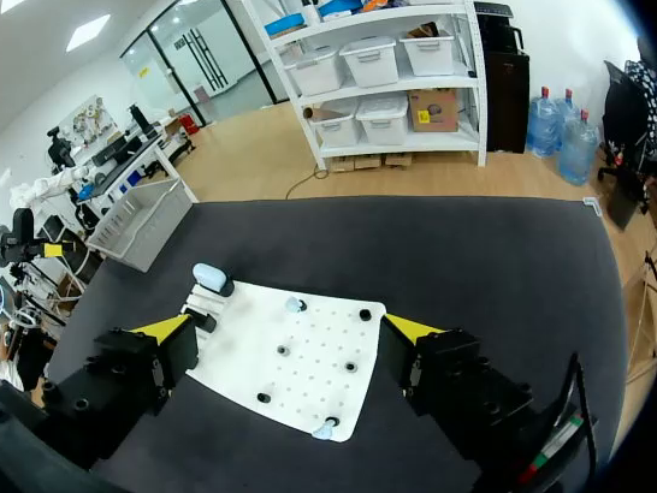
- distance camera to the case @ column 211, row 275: 31.0 centimetres
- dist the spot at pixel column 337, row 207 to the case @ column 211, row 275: 22.3 centimetres
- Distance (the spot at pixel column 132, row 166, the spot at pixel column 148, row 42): 361.0 centimetres
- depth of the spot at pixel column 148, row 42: 247.4 centimetres
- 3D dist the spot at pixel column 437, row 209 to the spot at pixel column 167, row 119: 504.6 centimetres
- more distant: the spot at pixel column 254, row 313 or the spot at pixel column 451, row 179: The spot at pixel column 451, row 179
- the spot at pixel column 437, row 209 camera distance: 34.7 centimetres
